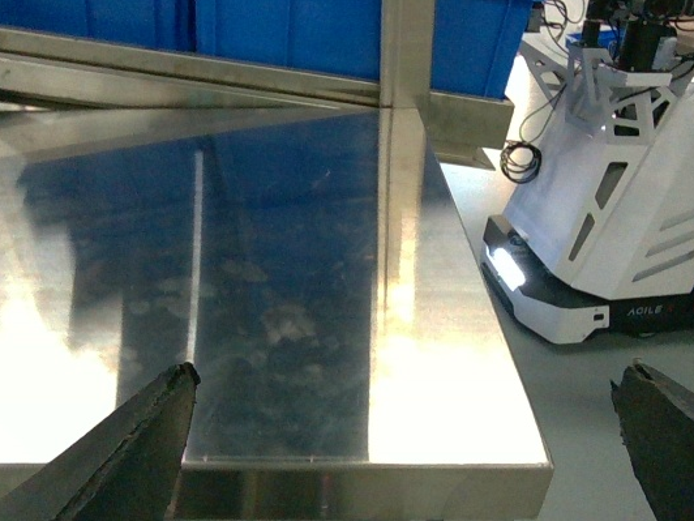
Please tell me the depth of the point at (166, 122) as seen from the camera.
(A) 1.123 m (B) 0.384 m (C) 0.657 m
C

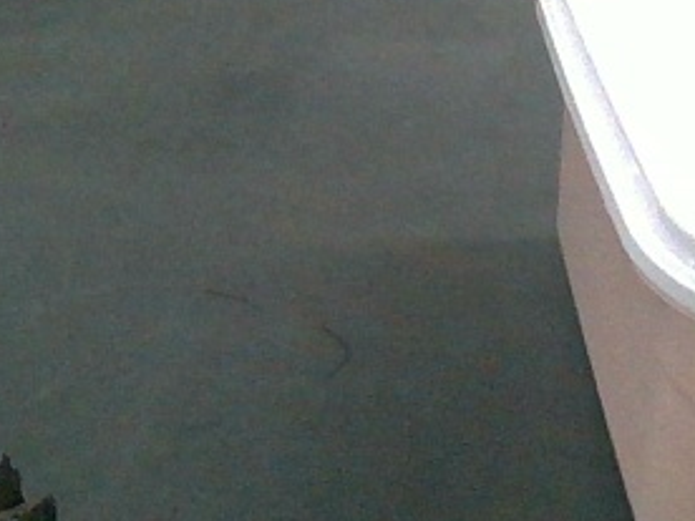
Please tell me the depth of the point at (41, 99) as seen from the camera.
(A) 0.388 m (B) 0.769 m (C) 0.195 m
B

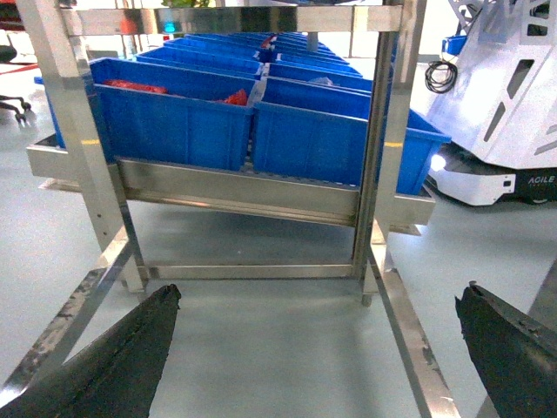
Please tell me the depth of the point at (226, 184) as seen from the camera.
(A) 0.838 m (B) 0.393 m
A

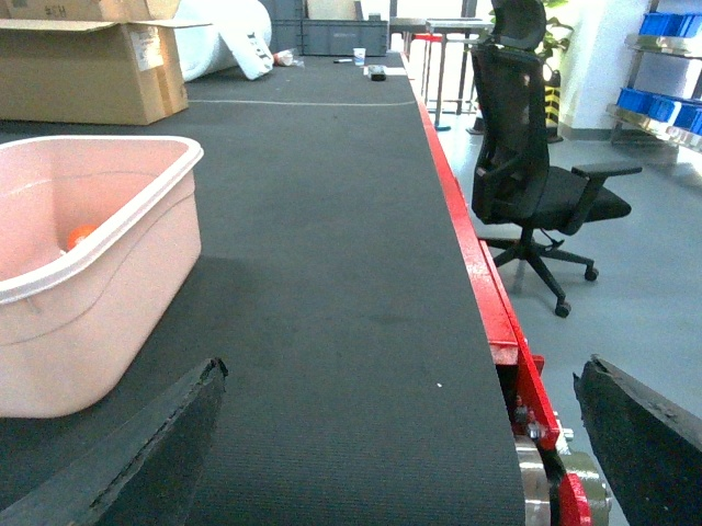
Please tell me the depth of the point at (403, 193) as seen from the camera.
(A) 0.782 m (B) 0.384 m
A

